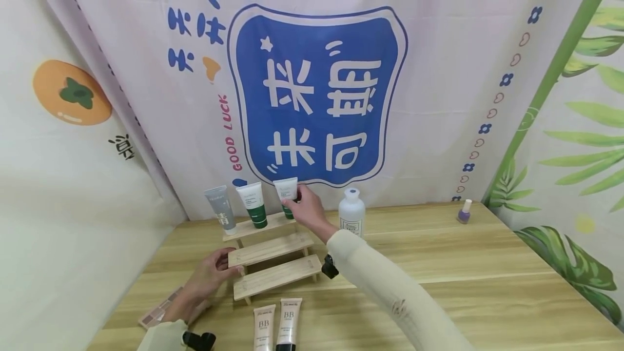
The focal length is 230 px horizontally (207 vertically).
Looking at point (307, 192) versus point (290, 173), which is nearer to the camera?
point (307, 192)

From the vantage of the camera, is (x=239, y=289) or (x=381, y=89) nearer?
(x=239, y=289)

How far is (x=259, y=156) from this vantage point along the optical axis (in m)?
0.65

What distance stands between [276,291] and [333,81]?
0.54m

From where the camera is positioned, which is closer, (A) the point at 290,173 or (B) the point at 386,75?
(B) the point at 386,75

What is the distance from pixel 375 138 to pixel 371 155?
56 mm

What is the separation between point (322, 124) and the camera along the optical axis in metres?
0.57

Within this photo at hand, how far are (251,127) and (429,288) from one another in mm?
599

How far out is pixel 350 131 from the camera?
1.985ft

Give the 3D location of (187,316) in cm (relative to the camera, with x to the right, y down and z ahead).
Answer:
(-24.1, 28.4, 42.7)

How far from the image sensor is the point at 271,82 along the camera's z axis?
0.55 metres

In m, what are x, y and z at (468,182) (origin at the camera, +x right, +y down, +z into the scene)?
(0.475, 0.024, 0.749)

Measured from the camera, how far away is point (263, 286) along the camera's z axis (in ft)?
1.66

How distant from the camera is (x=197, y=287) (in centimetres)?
44.9

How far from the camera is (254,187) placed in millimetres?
516

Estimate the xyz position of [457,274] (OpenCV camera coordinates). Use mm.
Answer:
(317, 250, 538)

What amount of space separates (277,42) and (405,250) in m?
0.63

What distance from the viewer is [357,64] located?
0.49 m

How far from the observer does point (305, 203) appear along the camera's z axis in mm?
497

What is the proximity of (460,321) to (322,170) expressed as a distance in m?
0.48

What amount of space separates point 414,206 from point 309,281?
1.468 feet
